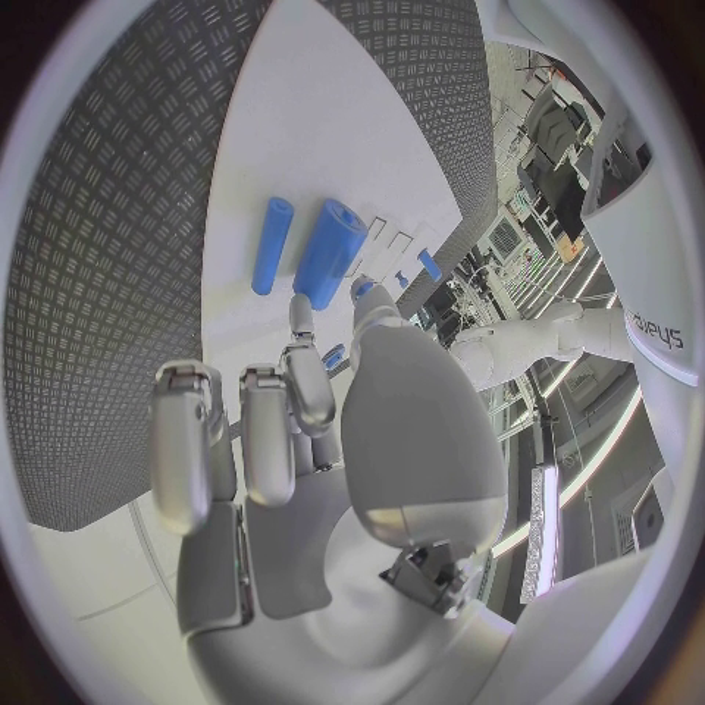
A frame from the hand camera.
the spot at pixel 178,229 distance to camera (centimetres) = 7
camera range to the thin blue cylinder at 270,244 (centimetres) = 10
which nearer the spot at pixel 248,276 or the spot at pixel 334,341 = spot at pixel 248,276
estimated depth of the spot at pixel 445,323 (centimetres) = 159
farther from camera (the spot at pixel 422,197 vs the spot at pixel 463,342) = spot at pixel 463,342
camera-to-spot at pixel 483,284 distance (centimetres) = 65
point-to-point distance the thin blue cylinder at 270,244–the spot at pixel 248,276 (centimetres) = 3
